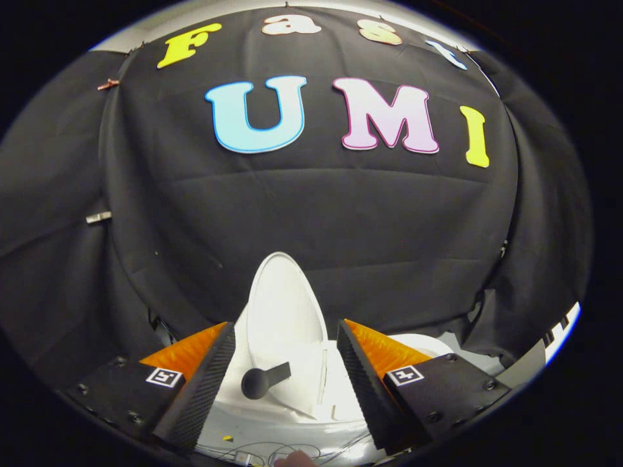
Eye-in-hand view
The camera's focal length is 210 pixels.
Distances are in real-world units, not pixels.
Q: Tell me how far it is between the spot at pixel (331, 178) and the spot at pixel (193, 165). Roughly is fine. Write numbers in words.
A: forty-seven centimetres
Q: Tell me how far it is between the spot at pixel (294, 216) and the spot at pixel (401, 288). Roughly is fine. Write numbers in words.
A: fifty-seven centimetres
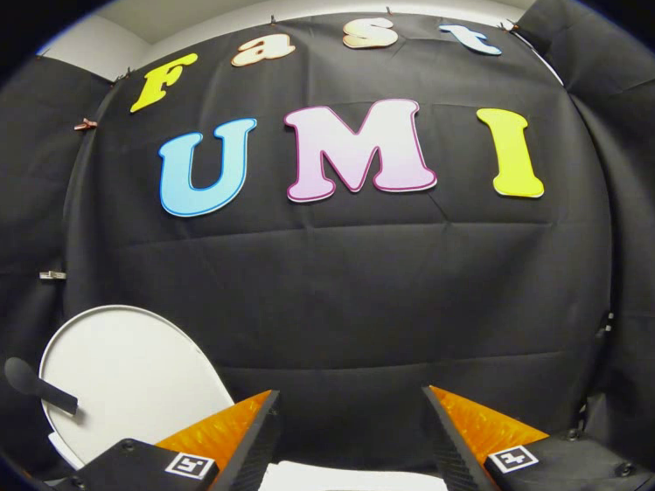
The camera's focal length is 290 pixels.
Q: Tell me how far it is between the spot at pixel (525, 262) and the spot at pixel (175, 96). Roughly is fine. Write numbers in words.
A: one hundred thirty centimetres
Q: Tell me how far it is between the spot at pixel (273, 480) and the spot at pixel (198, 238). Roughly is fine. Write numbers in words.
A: sixty-eight centimetres
